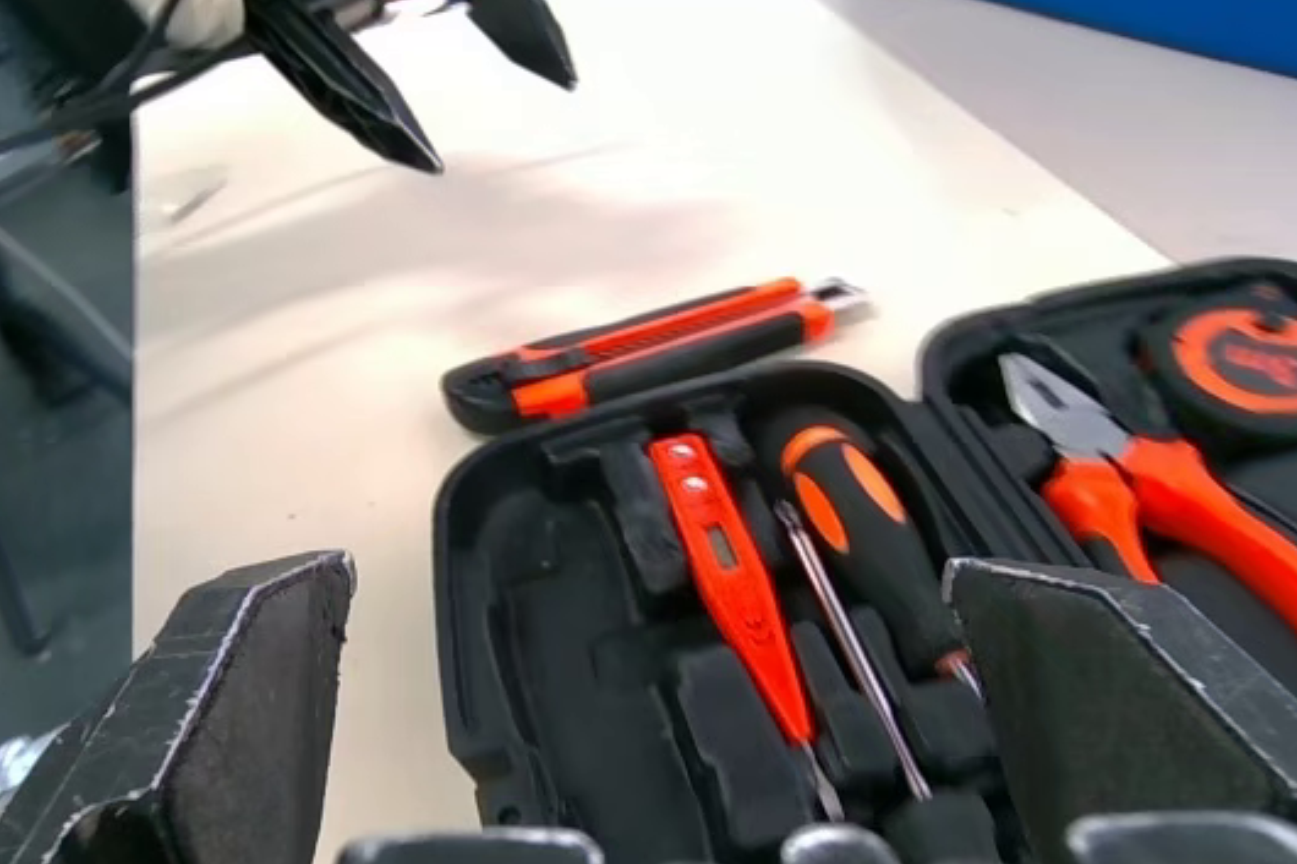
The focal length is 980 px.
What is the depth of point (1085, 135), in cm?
42.2
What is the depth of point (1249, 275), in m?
0.300
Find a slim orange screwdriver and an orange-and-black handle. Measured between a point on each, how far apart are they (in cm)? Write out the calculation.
Slim orange screwdriver: pixel (732, 578), depth ≈ 25.3 cm
Orange-and-black handle: pixel (813, 449), depth ≈ 27.6 cm
Difference in the image plane ≈ 4.5 cm
Depth difference = 27.6 - 25.3 = 2.3 cm
Distance = sqrt(difference in the image plane^2 + depth difference^2) = sqrt(4.5^2 + 2.3^2) = 5.1 cm
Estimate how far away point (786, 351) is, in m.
0.345
